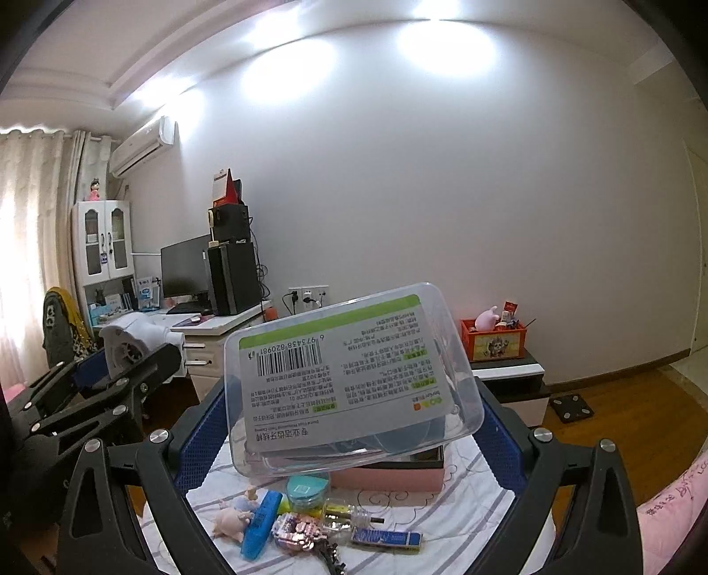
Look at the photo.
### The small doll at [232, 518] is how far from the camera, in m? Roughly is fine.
0.22 m

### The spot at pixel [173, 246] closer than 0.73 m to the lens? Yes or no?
no

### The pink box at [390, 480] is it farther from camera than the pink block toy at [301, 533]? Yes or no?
yes

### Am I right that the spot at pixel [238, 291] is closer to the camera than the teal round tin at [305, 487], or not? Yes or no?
no

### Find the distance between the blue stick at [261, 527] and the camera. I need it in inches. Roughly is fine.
9 in

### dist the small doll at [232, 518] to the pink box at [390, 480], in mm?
200 mm

